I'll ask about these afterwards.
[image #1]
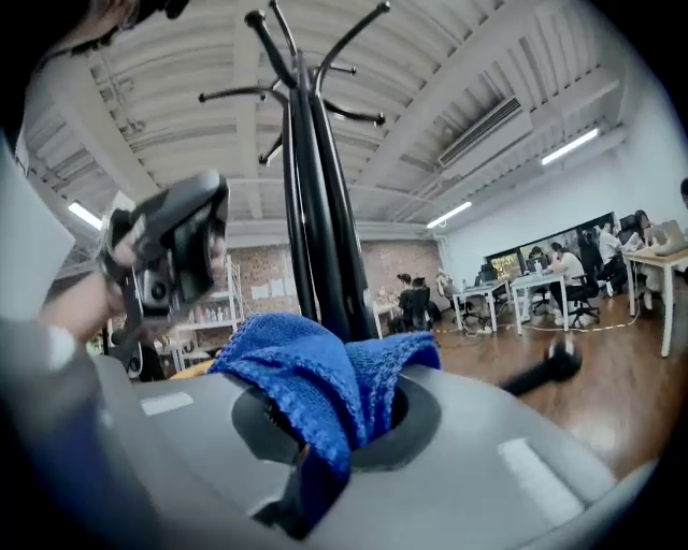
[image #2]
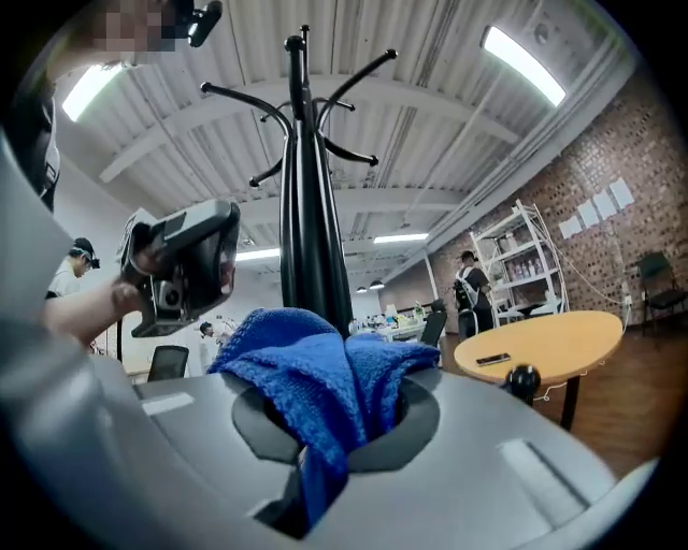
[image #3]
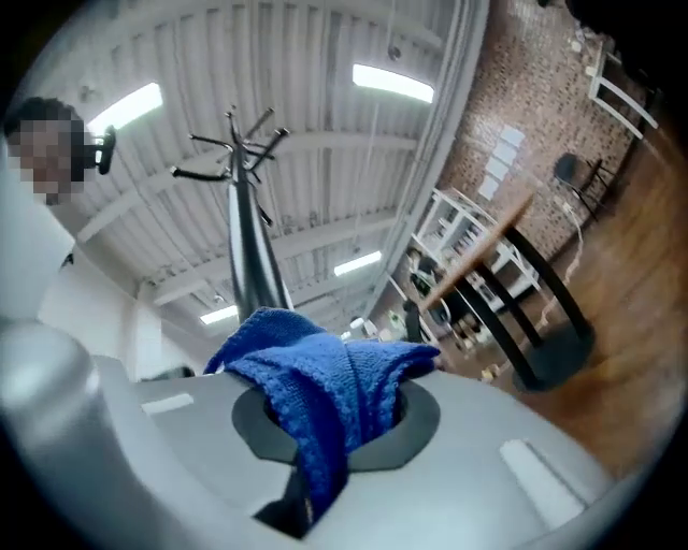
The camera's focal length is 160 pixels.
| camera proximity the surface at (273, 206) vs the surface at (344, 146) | surface at (344, 146) |
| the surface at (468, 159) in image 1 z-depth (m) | 1.88 |
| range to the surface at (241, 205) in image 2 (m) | 2.35 |
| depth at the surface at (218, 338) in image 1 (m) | 2.52 |
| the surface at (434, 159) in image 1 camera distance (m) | 2.34 |
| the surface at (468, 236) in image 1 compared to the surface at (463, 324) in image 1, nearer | surface at (463, 324) in image 1 |
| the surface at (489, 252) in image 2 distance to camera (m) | 2.60 |
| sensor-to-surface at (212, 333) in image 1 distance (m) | 2.50 |
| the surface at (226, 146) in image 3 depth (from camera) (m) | 0.46 |
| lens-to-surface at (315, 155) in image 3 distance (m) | 2.11 |
